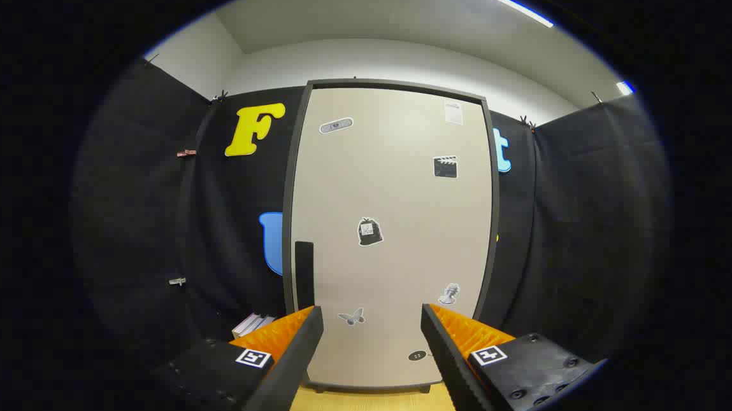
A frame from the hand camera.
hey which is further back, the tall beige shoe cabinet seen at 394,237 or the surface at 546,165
The surface at 546,165
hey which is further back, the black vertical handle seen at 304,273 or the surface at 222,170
The surface at 222,170
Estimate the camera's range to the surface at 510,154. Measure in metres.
Approx. 0.864 metres
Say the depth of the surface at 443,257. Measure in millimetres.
Approx. 325 millimetres
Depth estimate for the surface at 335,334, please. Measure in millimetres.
Approx. 319 millimetres
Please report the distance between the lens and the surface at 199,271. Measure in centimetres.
Approx. 70.3 centimetres
